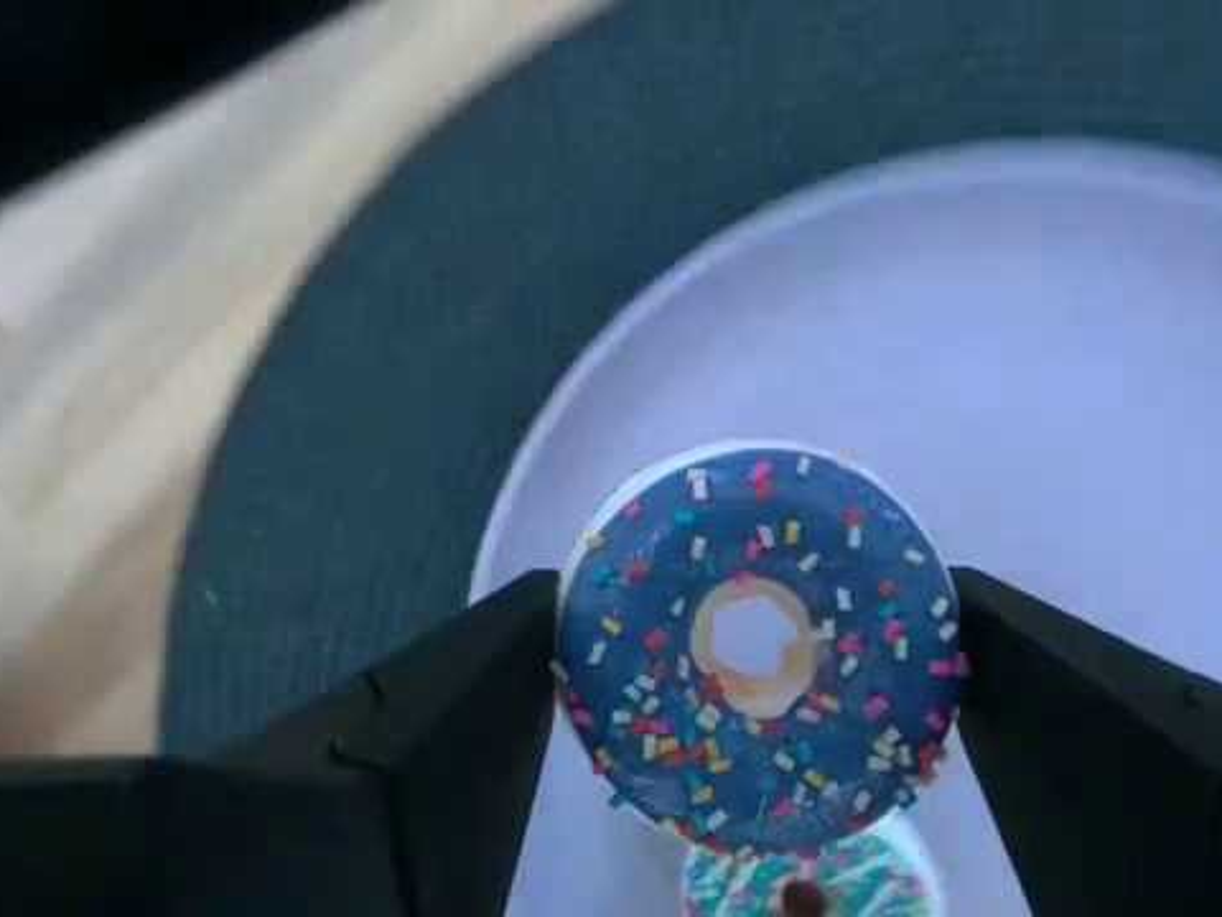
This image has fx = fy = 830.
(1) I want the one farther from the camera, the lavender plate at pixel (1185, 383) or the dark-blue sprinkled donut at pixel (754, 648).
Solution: The lavender plate.
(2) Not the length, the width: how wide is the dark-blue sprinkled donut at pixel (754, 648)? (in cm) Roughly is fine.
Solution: Close to 5 centimeters.
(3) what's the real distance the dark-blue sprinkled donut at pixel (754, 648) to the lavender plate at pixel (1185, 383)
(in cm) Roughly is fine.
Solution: About 12 centimeters.
